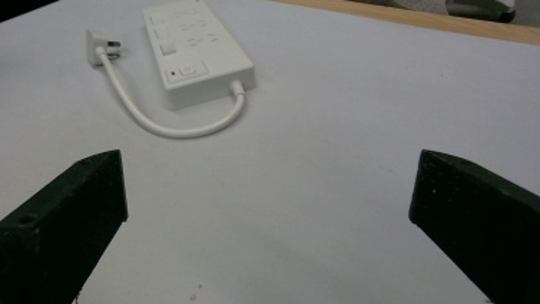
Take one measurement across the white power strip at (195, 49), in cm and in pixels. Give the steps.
True span ≈ 8.3 cm
Opposite edges: (157, 61), (233, 38)
Span in the image = √((233 - 157)² + (61 - 38)²) = 79 px
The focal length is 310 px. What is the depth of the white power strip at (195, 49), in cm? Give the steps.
Distance from the camera = focal length × true span / span in the image = 310 × 8.3 / 79 = 32.6 cm
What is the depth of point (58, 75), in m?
0.37
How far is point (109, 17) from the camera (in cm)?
48.7
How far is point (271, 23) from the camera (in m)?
0.41
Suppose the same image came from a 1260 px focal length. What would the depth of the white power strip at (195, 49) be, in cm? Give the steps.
Distance from the camera = focal length × true span / span in the image = 1260 × 8.3 / 79 = 132.4 cm
